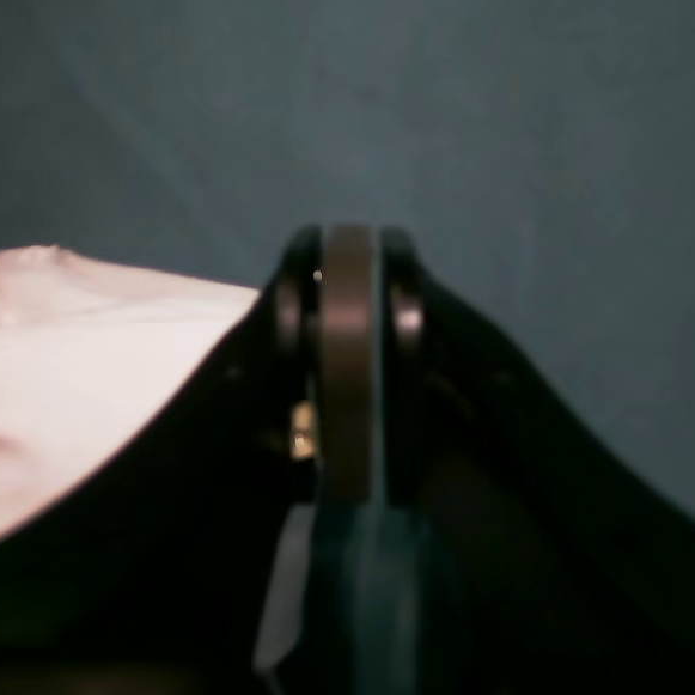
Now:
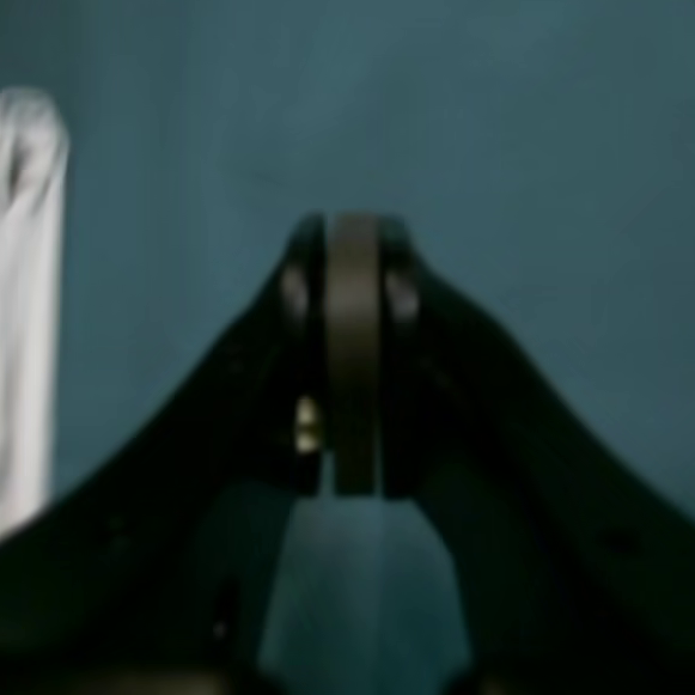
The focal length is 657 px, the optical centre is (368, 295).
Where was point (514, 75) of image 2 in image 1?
out of view
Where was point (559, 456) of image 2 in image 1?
on the gripper
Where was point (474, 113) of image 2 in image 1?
[641, 98]
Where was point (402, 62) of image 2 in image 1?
[536, 33]
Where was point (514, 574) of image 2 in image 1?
on the gripper
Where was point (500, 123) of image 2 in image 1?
[682, 113]
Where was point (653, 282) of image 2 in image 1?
out of view
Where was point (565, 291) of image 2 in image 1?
out of view
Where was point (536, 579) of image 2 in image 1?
on the gripper
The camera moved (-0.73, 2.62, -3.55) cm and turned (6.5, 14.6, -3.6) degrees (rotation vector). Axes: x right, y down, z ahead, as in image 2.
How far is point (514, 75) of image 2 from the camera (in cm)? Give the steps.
Same point in image 1: out of view, so can't triangulate
Depth: about 15.5 cm
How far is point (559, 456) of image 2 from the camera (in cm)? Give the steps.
Same point in image 1: it moves with the camera, so can't triangulate
Depth: about 6.6 cm
